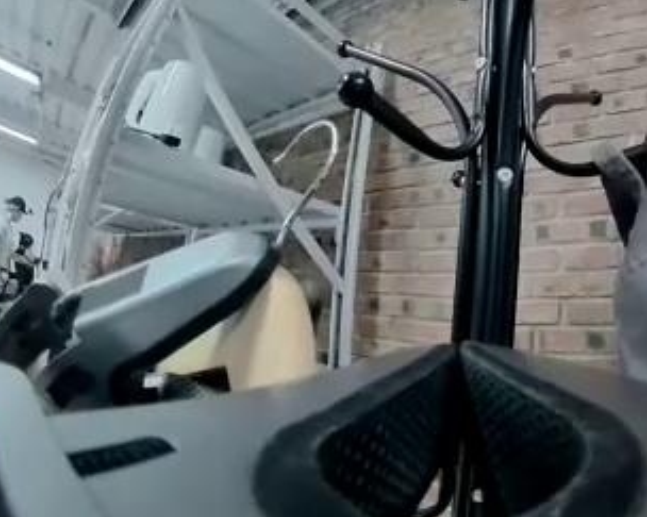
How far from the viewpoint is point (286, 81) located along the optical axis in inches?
41.13

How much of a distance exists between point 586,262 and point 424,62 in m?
0.80

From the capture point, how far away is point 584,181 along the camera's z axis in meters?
0.53

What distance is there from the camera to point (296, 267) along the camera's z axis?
1.22 metres

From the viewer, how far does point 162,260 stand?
0.426ft

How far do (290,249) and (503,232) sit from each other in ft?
3.53

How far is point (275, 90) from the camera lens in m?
1.11

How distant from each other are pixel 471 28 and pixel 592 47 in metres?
0.40

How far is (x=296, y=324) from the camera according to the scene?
5.03 inches

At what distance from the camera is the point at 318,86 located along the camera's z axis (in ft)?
3.38

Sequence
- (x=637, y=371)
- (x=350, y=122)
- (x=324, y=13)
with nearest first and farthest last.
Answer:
(x=637, y=371), (x=350, y=122), (x=324, y=13)

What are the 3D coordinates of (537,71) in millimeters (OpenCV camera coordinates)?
(522, -483, 605)

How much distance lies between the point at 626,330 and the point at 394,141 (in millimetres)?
913

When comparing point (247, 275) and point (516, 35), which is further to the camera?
point (516, 35)

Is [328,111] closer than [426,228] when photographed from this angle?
No

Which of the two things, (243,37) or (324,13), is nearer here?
(243,37)

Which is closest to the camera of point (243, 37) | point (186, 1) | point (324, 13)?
point (186, 1)

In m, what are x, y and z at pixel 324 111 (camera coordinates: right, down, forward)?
(-0.021, -0.539, 1.160)

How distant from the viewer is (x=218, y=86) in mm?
621

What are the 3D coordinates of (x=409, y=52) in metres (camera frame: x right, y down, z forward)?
(0.250, -0.704, 0.938)

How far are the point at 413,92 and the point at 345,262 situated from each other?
0.57 m

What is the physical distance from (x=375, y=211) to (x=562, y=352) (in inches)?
25.00

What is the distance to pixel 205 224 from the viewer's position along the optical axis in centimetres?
153.6
